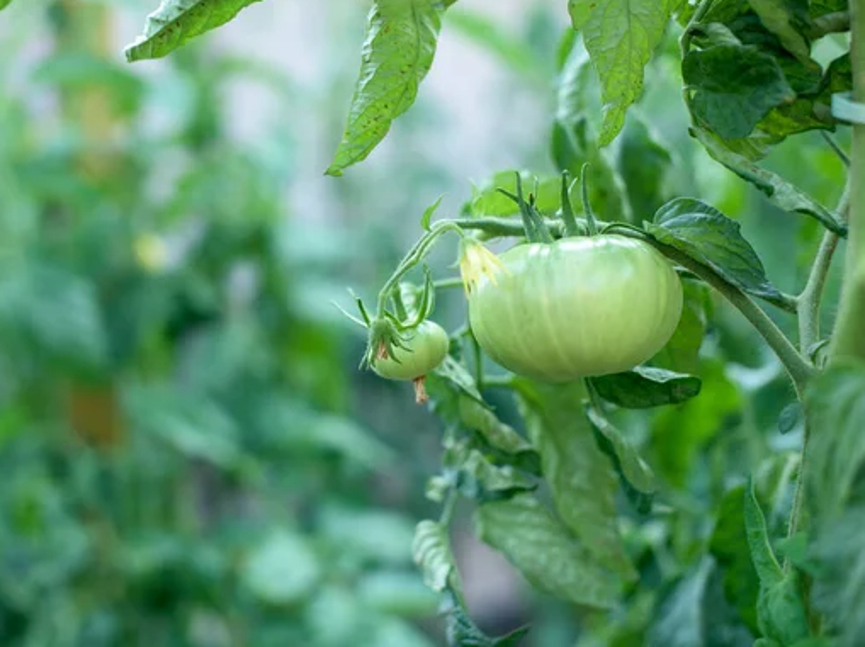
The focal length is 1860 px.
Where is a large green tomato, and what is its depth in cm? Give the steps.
Pixel: (576, 308)
Edges: (469, 321), (682, 294)
Size in the image = √((682 - 469)² + (321 - 294)²) = 215 px
Real size ≈ 6.9 cm
Depth = focal length · real size / size in the image = 1860 · 6.9 / 215 = 59.7 cm
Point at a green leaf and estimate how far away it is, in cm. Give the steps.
Pixel: (575, 469)
Edges: (541, 384), (624, 578)
Size in the image = √((624 - 541)² + (578 - 384)²) = 211 px
Real size ≈ 8.9 cm
Depth = focal length · real size / size in the image = 1860 · 8.9 / 211 = 78.5 cm
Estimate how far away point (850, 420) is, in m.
0.555
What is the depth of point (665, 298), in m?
0.607
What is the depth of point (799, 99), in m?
0.648
